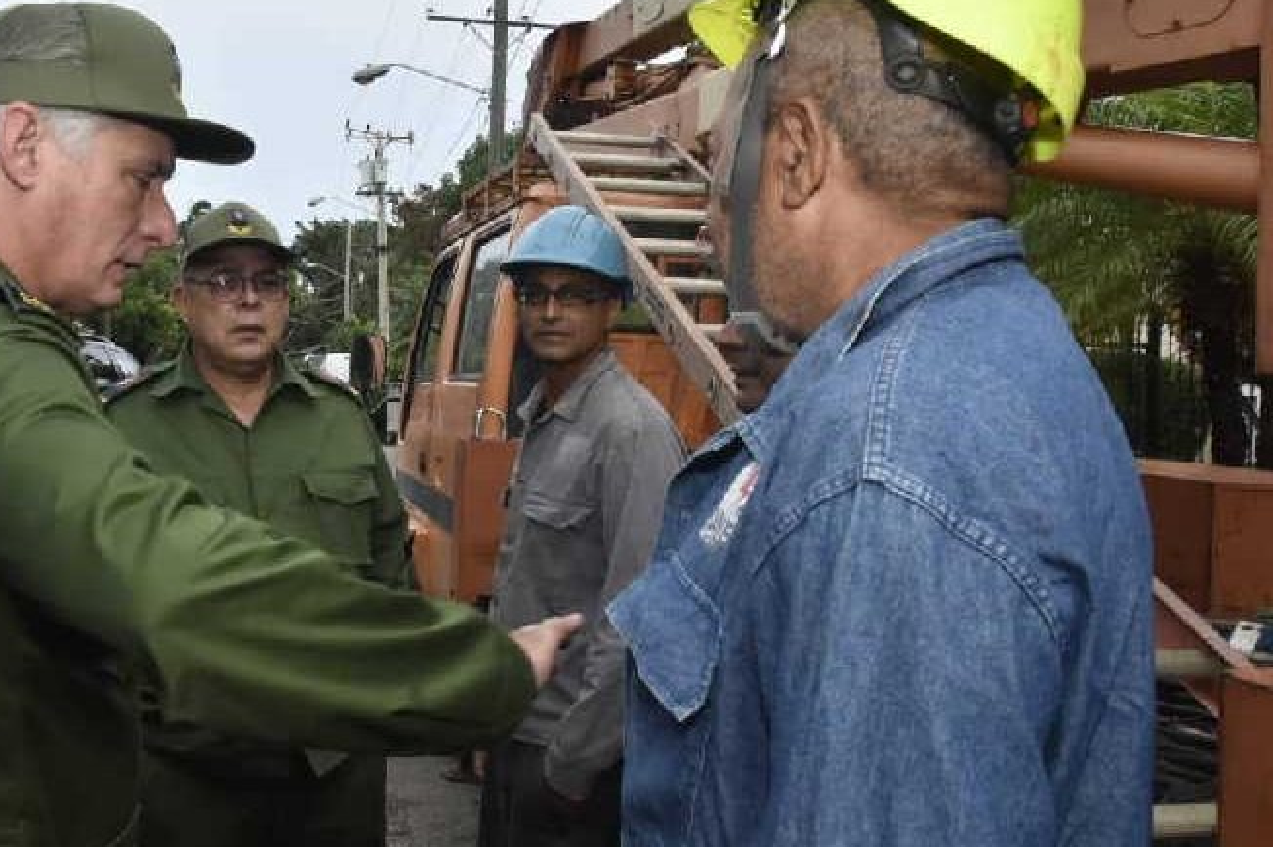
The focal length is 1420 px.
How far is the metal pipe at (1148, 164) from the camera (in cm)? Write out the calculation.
Edge pixels: (1037, 166), (1258, 199)
Actual span ≈ 35.8 cm
Apparent span = √((1258 - 1037)² + (199 - 166)²) = 223 px
Depth = focal length · actual span / apparent span = 1420 · 35.8 / 223 = 228.0 cm
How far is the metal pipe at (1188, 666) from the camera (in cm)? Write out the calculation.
Edge pixels: (1155, 664), (1222, 665)
Actual span ≈ 10.3 cm
Apparent span = √((1222 - 1155)² + (665 - 664)²) = 67 px
Depth = focal length · actual span / apparent span = 1420 · 10.3 / 67 = 218.3 cm
